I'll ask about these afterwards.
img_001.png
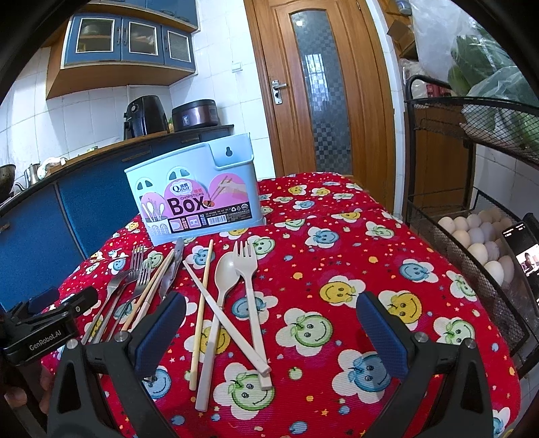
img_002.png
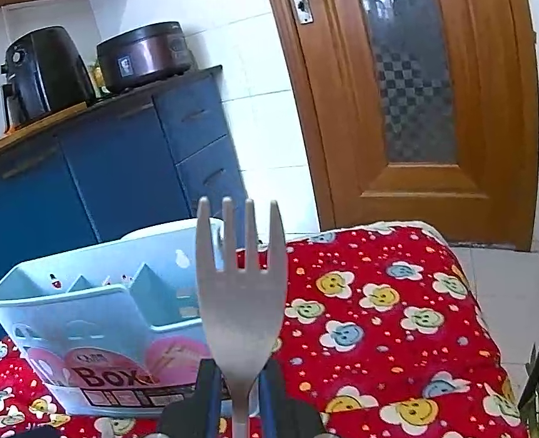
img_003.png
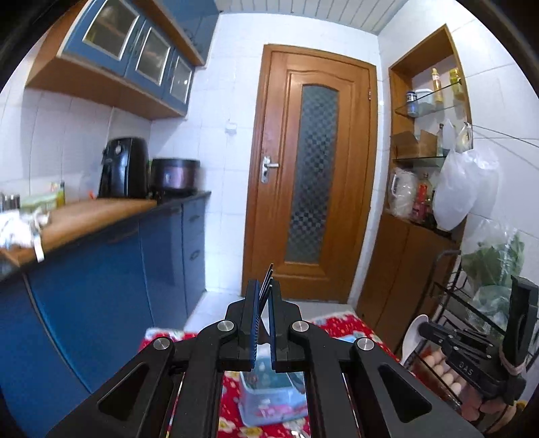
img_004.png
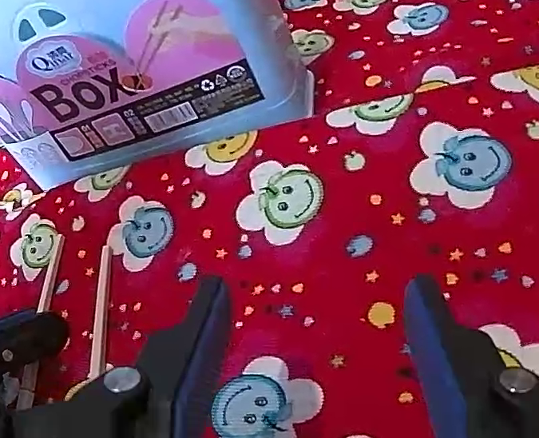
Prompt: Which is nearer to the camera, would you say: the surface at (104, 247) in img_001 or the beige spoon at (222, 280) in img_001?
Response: beige spoon at (222, 280) in img_001

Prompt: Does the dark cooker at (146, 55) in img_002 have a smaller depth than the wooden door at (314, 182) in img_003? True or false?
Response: True.

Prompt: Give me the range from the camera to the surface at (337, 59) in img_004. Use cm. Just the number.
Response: 27.9

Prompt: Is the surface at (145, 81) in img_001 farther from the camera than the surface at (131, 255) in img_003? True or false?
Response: True.

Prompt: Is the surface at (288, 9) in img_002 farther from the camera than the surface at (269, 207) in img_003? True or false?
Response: False.

